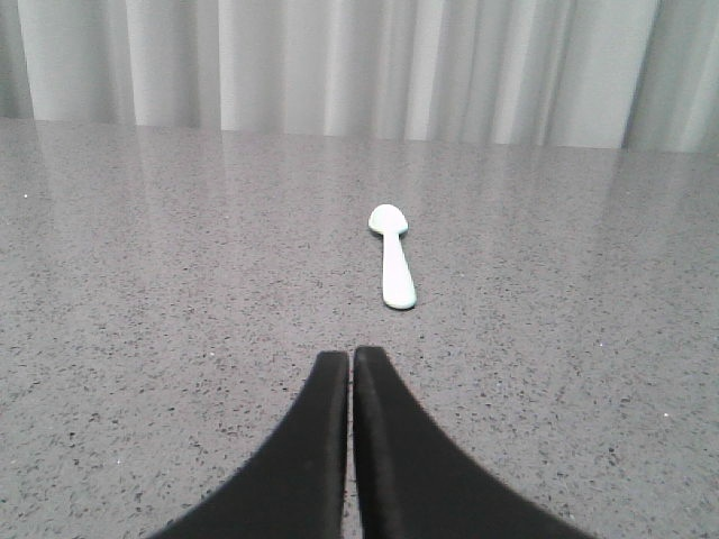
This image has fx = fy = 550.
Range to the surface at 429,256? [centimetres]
approx. 44.1cm

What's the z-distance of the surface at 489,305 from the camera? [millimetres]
approx. 374mm

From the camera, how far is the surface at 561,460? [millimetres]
approx. 253mm

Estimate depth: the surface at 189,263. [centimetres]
approx. 41.0cm

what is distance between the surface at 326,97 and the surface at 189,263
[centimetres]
approx. 43.7cm

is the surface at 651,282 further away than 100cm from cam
no

